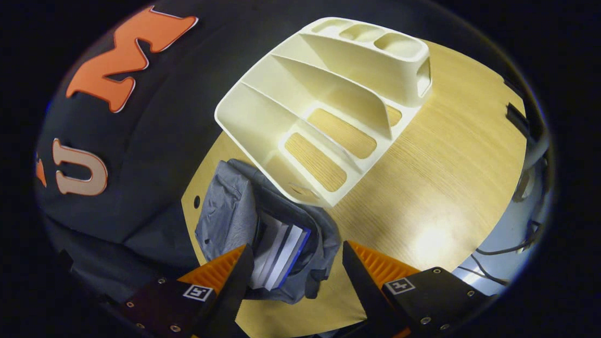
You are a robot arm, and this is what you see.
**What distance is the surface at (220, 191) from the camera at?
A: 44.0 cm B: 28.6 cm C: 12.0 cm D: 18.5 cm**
A

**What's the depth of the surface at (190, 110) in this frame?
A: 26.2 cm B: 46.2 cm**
B

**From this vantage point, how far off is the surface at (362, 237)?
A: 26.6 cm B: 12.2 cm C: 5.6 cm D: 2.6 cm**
A

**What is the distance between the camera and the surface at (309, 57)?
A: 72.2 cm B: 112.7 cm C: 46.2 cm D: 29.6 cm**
D

